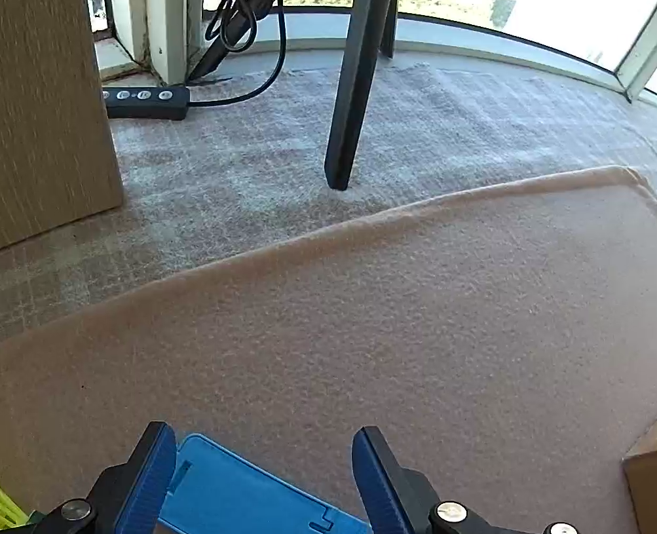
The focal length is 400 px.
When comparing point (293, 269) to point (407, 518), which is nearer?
point (407, 518)

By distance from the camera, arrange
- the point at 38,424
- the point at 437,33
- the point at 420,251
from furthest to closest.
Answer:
the point at 437,33 → the point at 420,251 → the point at 38,424

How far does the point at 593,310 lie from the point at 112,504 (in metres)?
0.275

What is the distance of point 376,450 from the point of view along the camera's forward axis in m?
0.097

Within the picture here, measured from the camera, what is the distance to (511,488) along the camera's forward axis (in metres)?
0.151

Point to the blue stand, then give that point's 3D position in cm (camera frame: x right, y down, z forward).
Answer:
[262,517], at (-2.1, 8.8, 12.1)

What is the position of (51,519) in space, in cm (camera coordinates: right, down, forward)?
(-5.4, 5.0, 5.5)

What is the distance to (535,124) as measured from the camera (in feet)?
1.139

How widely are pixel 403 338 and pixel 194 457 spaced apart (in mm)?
101

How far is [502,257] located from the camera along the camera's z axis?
0.222 m

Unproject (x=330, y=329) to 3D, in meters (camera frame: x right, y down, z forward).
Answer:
(0.001, 0.026, 0.169)

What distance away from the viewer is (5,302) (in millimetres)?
136

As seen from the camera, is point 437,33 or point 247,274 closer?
point 247,274

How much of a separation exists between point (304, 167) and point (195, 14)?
0.392 ft

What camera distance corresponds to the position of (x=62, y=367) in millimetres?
130

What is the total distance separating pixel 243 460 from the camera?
13.0cm

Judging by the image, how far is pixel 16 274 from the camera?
0.144 m

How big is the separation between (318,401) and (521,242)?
166 mm
